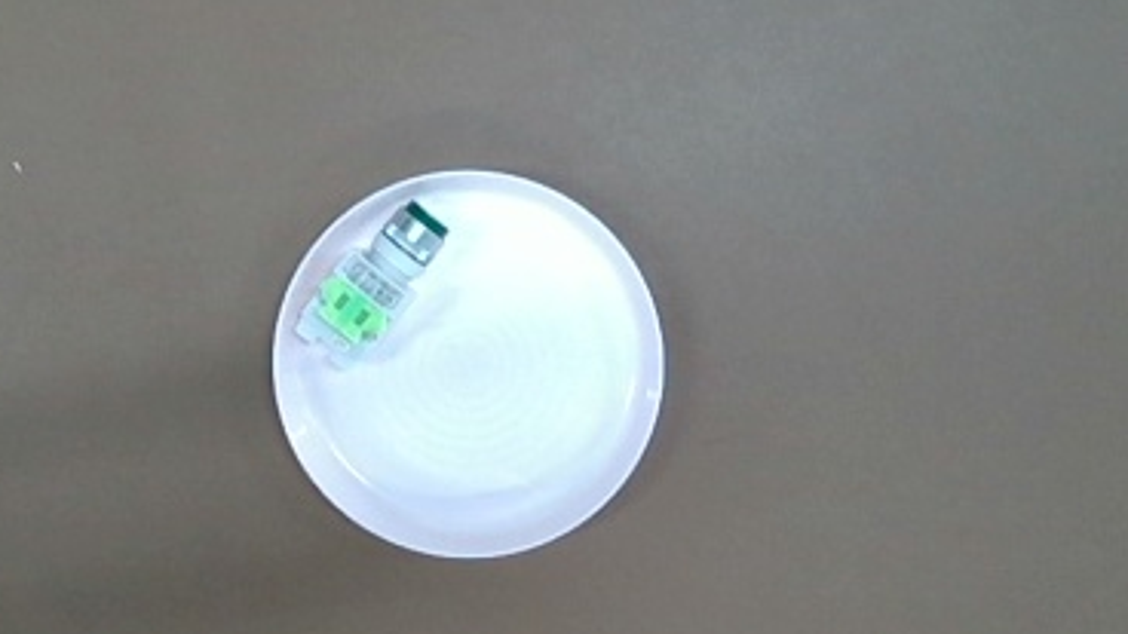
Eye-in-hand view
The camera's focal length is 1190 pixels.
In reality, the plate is 7.3 inches wide.
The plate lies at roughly 22.8 inches from the camera.
